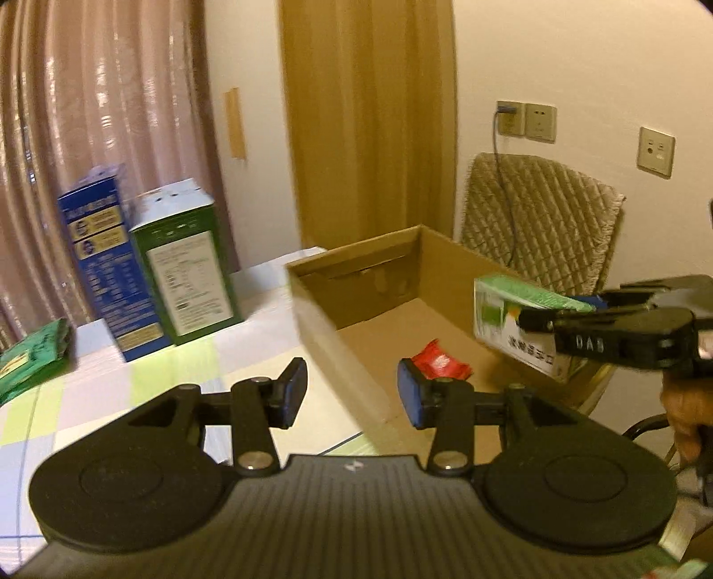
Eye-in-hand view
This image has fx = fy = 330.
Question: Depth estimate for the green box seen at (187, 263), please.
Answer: Somewhere near 0.432 m.

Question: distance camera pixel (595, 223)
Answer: Roughly 0.550 m.

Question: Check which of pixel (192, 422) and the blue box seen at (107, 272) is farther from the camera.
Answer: My answer is the blue box seen at (107, 272).

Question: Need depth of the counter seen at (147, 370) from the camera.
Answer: Somewhere near 0.423 m.

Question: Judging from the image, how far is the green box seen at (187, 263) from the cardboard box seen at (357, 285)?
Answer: Somewhere around 0.246 m.

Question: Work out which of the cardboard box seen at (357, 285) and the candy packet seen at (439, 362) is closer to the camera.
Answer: The candy packet is nearer.

